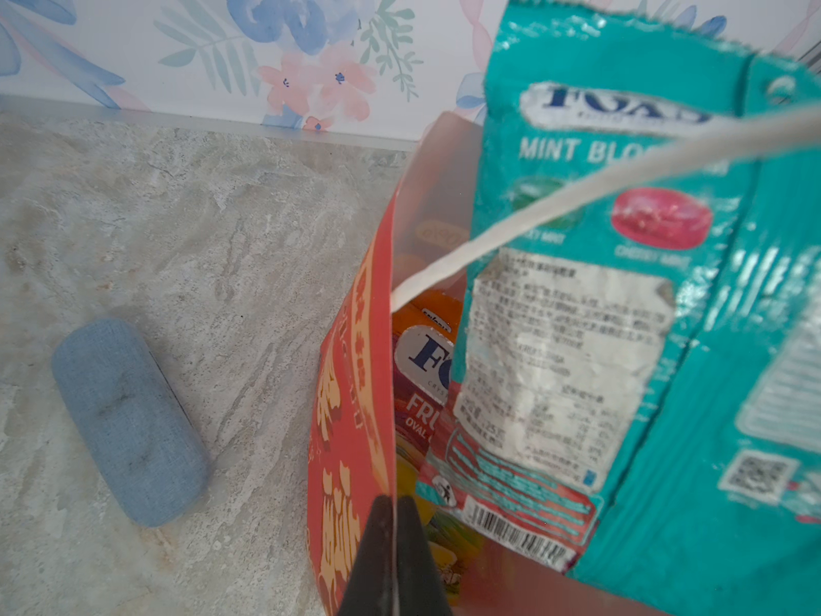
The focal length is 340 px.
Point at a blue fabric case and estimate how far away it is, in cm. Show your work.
Location: (141, 437)
Opposite edges: (77, 329), (182, 512)
Apparent span = sqrt((182 - 77)^2 + (512 - 329)^2) = 211 px
Actual span: about 15.7 cm
Depth = focal length * actual span / apparent span = 340 * 15.7 / 211 = 25.3 cm
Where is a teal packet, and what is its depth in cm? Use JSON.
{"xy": [644, 445], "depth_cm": 8.1}
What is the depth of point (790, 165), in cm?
6.6
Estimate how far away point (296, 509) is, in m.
0.293
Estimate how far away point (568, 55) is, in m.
0.078
